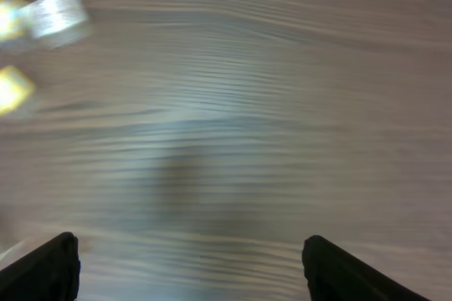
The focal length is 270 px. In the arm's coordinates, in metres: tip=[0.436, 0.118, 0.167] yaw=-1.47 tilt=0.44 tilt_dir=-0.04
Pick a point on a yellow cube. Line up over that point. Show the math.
Yellow cube: pixel (5, 88)
Where the gripper would land: (187, 185)
Error right in the image ≈ -0.158 m
Error up in the image ≈ 0.088 m
Image right, in the arm's axes = (cos(yaw), sin(yaw)) = (cos(-1.47), sin(-1.47)) = (0.101, -0.995)
Image up, in the arm's axes = (-sin(yaw), cos(yaw)) = (0.995, 0.101)
Move = error right · image right + error up · image up = -0.158 · (0.101, -0.995) + 0.088 · (0.995, 0.101) = (0.072, 0.166) m
Target = tip + move = (0.436, 0.118) + (0.072, 0.166) = (0.508, 0.284) m
Length of the move = √(0.072² + 0.166²) = 0.181 m
Lined up before the move (within 0.02 m)? 0.181 ≥ 0.02, so no
